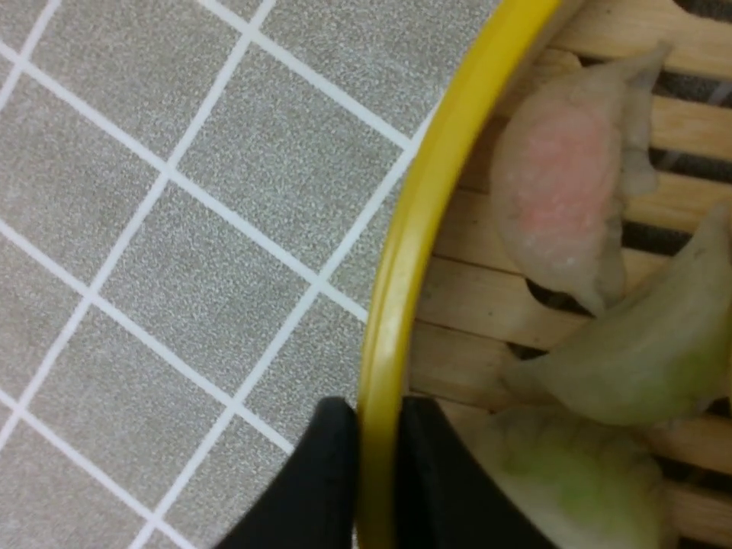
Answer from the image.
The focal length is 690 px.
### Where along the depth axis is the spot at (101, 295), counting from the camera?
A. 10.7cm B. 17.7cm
B

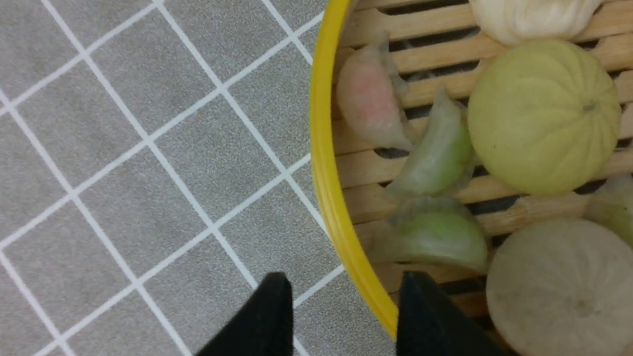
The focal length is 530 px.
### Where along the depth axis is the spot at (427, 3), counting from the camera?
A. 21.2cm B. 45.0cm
A

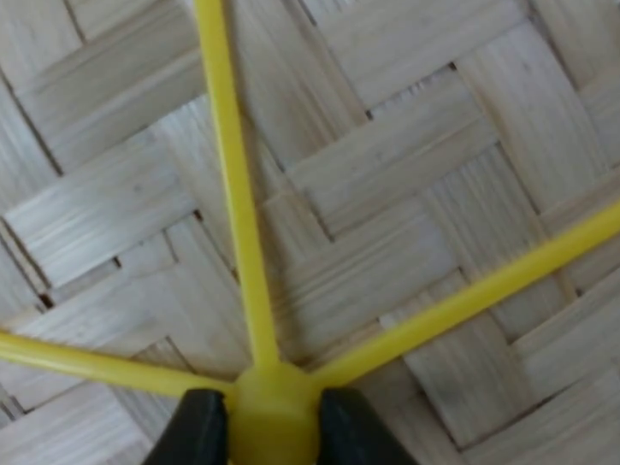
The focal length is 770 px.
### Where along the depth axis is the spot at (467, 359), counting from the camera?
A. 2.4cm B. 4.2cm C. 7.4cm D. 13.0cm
D

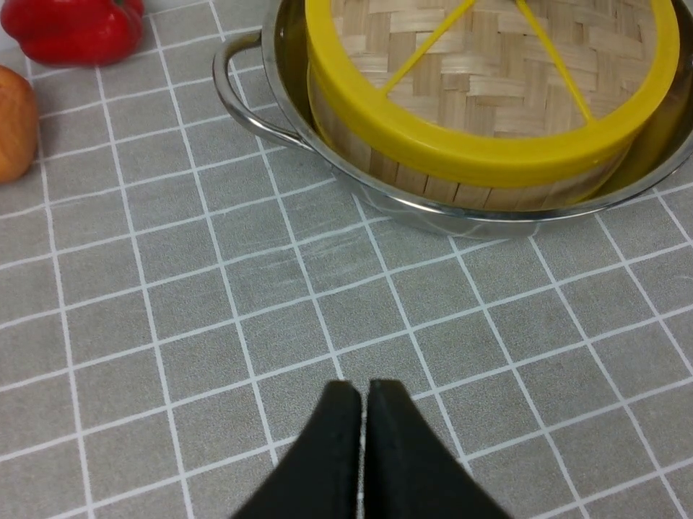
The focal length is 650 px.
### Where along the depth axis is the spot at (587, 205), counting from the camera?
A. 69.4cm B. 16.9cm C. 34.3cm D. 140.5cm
C

